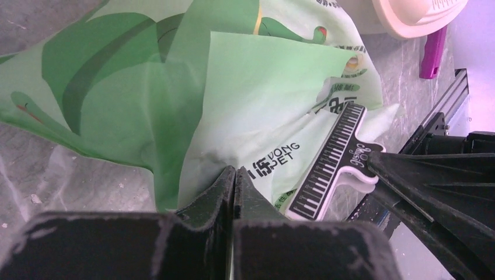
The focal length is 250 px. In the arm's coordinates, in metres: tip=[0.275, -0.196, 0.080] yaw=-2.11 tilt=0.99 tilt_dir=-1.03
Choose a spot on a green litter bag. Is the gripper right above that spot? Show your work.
Green litter bag: at (172, 87)
Spot straight below the gripper: (186, 157)
Offset right in the picture ≈ -0.042 m
Offset up in the picture ≈ 0.043 m
Picture right, in the arm's axes = (cos(yaw), sin(yaw)) = (cos(-2.11), sin(-2.11)) = (-0.513, -0.858)
Picture up, in the arm's axes = (-sin(yaw), cos(yaw)) = (0.858, -0.513)
Move = offset right × picture right + offset up × picture up = -0.042 × (-0.513, -0.858) + 0.043 × (0.858, -0.513) = (0.058, 0.014) m
New position = tip + move = (0.275, -0.196) + (0.058, 0.014) = (0.333, -0.182) m
Distance to move = √(0.058² + 0.014²) = 0.060 m
Lined up (within 0.02 m)? 0.060 ≥ 0.02, so no
